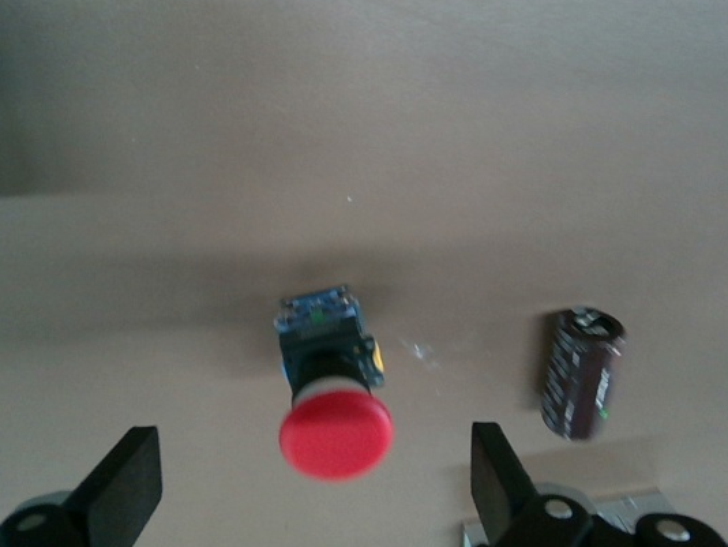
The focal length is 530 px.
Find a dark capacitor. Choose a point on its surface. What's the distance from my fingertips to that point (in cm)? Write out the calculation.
Where the fingertips would meet: at (318, 436), depth: about 16.4 cm
Dark capacitor: at (588, 336), depth: about 24.3 cm
Ahead = object depth - fingertip depth = 24.3 - 16.4 = 7.9 cm
Right of the fingertips: about 12.0 cm
Down from the fingertips: about -1.6 cm
Straight-line distance = sqrt(ahead^2 + right^2 + down^2) = sqrt(7.9^2 + 12.0^2 + (-1.6)^2) = 14.5 cm
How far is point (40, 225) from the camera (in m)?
0.21
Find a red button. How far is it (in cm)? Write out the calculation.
Pixel: (337, 434)
Opposite edges: (280, 436), (393, 436)
Size in the image = 393 - 280 = 113 px
True size: about 3.8 cm
Distance from the camera = focal length * true size / size in the image = 530 * 3.8 / 113 = 17.8 cm
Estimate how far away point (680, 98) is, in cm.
22.2
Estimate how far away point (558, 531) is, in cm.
9.8
